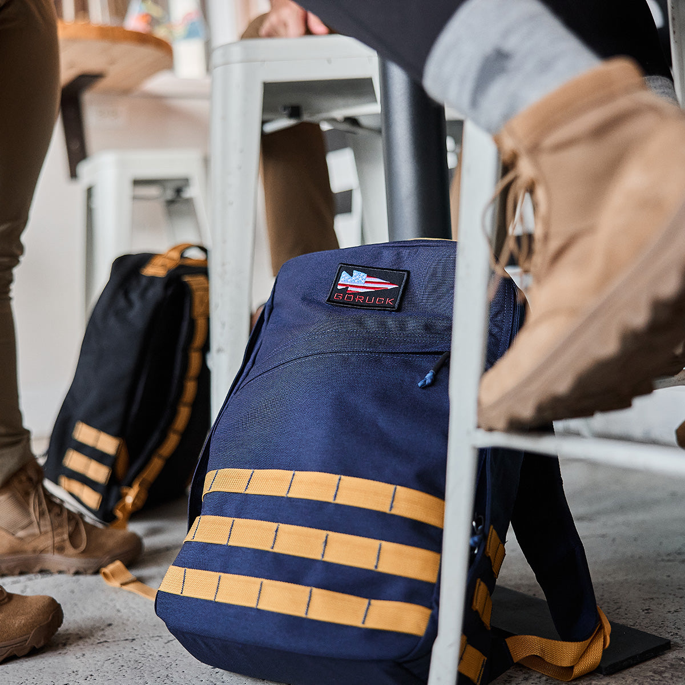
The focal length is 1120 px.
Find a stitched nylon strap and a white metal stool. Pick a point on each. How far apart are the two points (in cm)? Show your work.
Stitched nylon strap: at (297, 600), depth ≈ 115.0 cm
White metal stool: at (237, 158), depth ≈ 155.1 cm
Offset in the image plane ≈ 52.7 cm
Depth offset = 155.1 - 115.0 = 40.1 cm
Distance = √(offset in the image plane² + depth offset²) = √(52.7² + 40.1²) = 66.2 cm
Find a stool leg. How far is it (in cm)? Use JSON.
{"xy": [233, 217], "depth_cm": 156.3}
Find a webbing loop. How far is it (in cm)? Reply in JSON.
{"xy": [561, 652], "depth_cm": 121.9}
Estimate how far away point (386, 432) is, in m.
1.197
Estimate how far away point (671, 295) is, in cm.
89.8
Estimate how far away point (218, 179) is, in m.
1.566
